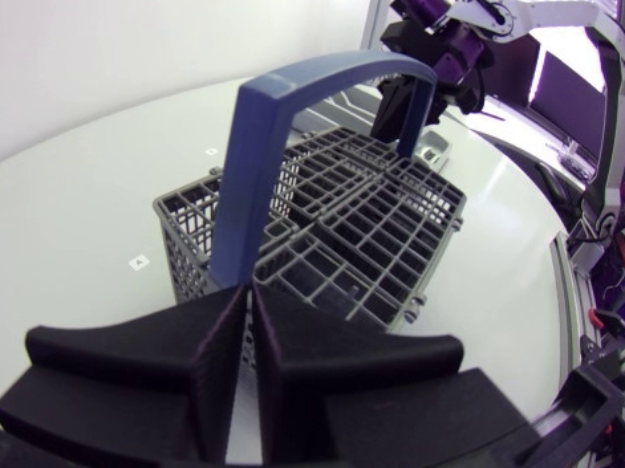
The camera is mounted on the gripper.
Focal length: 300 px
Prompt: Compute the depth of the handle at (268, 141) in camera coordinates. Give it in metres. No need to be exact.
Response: Close to 0.09 m.

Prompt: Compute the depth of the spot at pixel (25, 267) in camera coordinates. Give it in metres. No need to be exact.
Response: Close to 0.20 m.

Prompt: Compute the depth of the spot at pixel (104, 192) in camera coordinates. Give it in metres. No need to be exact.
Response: Close to 0.31 m.

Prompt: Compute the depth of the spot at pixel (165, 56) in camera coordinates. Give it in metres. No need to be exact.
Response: Close to 0.52 m.

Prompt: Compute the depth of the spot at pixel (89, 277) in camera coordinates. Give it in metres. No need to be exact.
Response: Close to 0.23 m.

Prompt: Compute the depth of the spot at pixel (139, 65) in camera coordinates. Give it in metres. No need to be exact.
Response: Close to 0.48 m.

